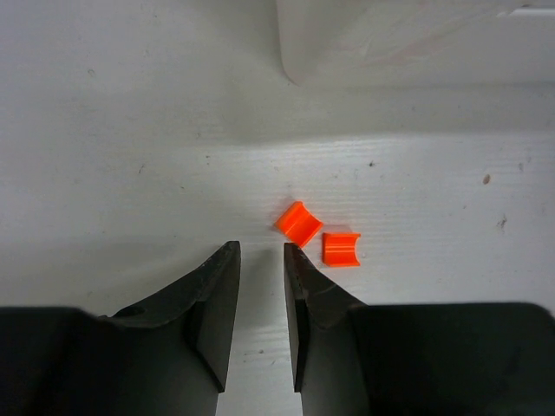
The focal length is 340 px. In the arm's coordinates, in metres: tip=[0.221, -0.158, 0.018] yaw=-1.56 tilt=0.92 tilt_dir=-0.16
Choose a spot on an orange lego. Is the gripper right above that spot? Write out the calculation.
Orange lego: pixel (297, 223)
Spot straight below the gripper: (262, 247)
Gap right in the picture ≈ 0.016 m
Gap up in the picture ≈ 0.012 m
Picture right, in the arm's axes = (cos(yaw), sin(yaw)) = (cos(-1.56), sin(-1.56)) = (0.011, -1.000)
Picture up, in the arm's axes = (-sin(yaw), cos(yaw)) = (1.000, 0.011)
Move = gap right · picture right + gap up · picture up = 0.016 · (0.011, -1.000) + 0.012 · (1.000, 0.011) = (0.012, -0.016) m
New position = tip + move = (0.221, -0.158) + (0.012, -0.016) = (0.233, -0.174) m
Length of the move = √(0.012² + (-0.016)²) = 0.02000 m
Lined up (within 0.02 m)? 0.02000 ≥ 0.02, so no
